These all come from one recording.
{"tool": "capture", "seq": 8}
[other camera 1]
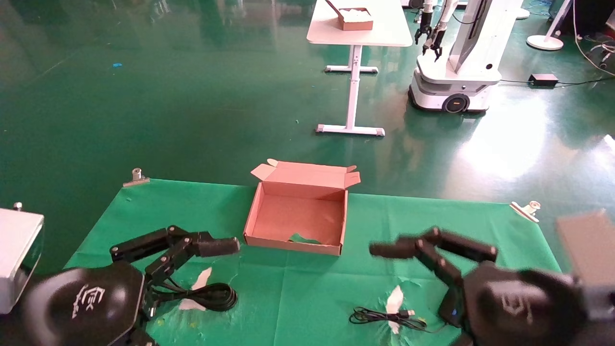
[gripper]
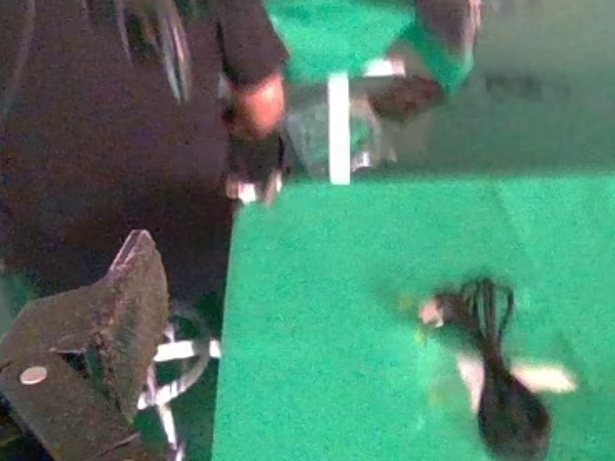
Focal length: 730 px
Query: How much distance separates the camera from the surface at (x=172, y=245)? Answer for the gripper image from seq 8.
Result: 4.0 ft
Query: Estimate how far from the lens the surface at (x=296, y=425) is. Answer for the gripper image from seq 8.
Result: 2.1 ft
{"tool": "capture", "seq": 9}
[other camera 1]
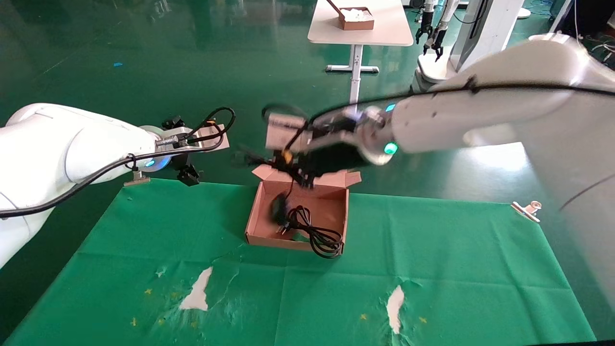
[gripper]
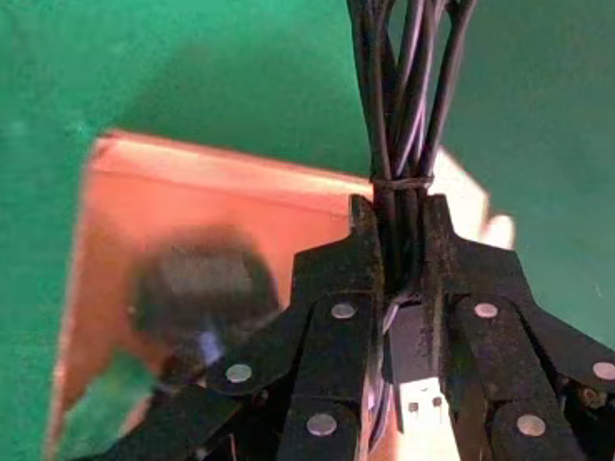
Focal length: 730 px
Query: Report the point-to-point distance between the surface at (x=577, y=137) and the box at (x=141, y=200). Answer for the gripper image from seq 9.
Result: 1.4 ft
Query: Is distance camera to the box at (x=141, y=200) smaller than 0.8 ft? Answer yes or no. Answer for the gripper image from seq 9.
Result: No
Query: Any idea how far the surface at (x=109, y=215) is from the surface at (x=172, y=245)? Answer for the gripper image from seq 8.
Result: 0.4 ft
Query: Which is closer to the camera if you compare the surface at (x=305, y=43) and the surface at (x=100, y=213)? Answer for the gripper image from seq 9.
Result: The surface at (x=100, y=213)
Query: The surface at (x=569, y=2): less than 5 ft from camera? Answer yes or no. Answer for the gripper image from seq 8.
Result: No
